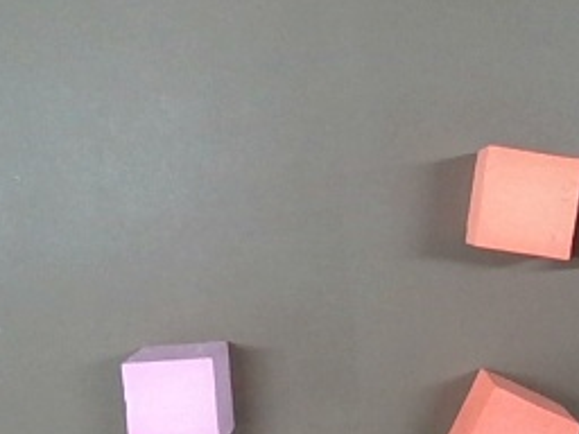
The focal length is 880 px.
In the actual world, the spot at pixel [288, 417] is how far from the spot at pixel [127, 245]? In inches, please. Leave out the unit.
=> 6.4
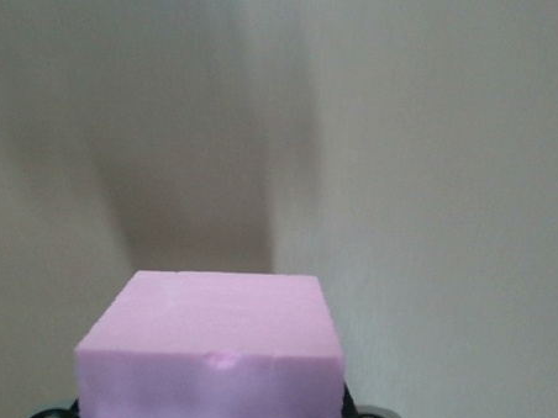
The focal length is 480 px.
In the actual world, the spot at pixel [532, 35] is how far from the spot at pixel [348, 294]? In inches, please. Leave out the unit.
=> 5.5
